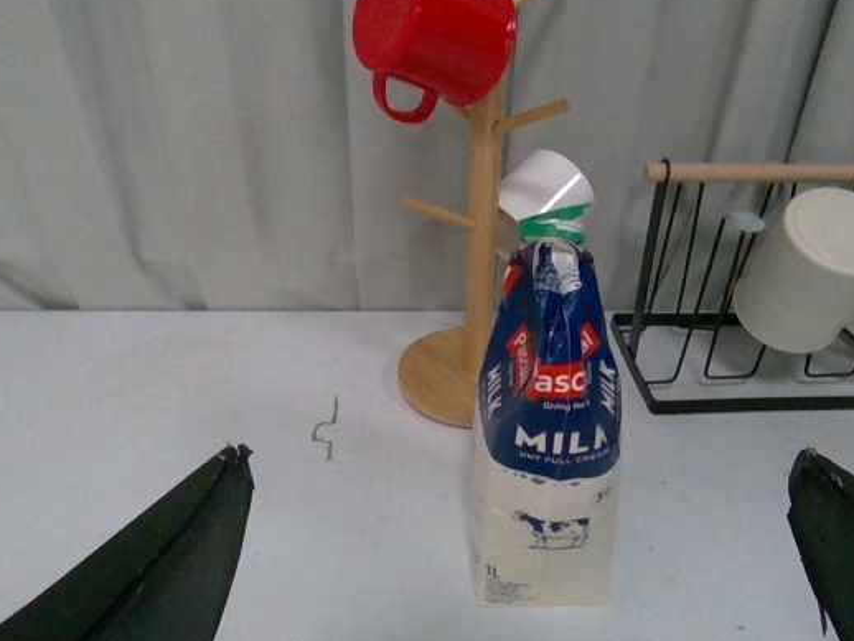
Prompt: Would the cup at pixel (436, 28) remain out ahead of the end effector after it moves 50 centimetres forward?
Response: no

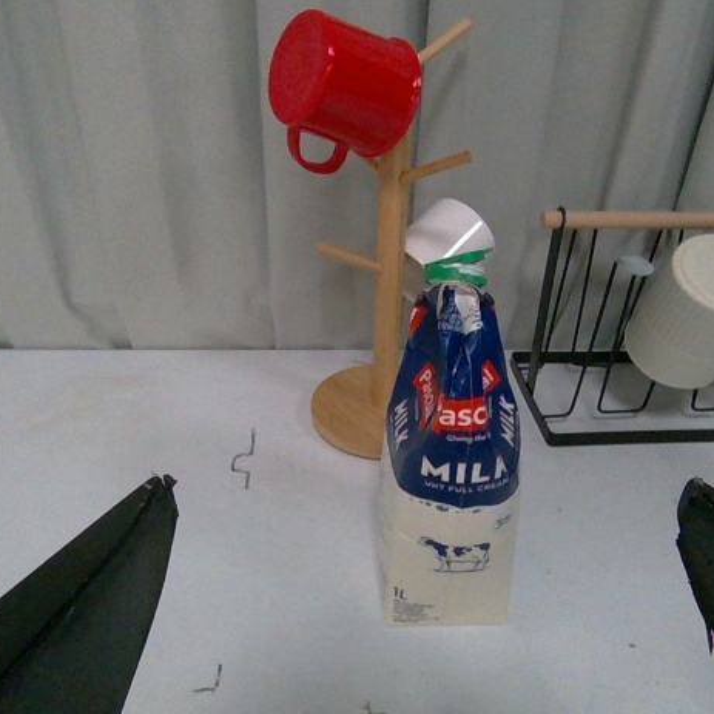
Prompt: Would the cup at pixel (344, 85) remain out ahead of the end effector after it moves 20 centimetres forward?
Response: yes

